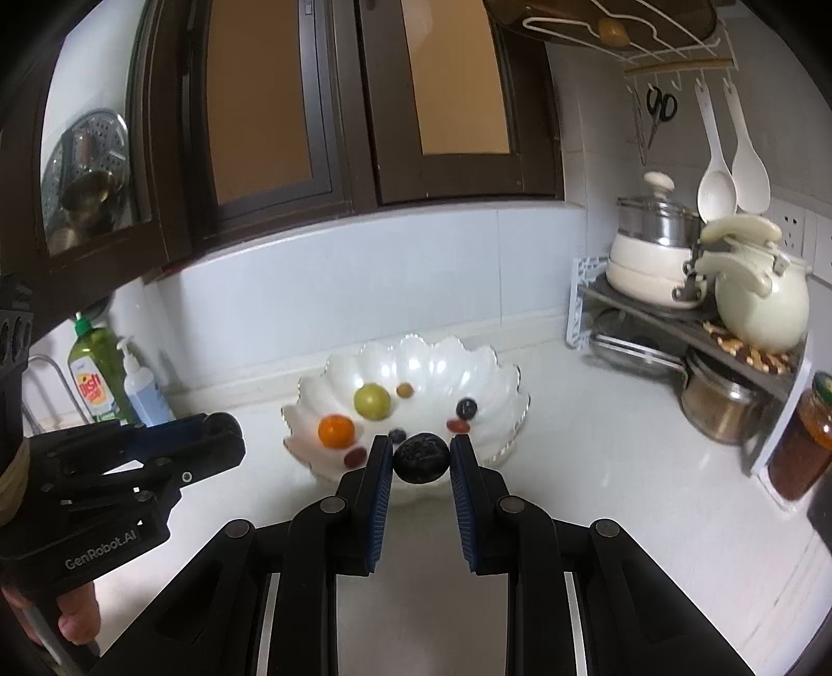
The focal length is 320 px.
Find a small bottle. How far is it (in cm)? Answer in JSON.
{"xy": [148, 407], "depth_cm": 36.2}
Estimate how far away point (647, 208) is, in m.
0.318
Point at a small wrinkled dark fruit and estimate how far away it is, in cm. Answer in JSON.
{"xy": [423, 456], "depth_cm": 11.6}
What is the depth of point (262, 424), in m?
0.439
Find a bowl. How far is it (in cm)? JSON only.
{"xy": [443, 374], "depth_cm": 45.6}
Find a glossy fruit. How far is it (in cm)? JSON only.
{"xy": [336, 430], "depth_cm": 35.9}
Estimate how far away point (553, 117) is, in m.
0.438
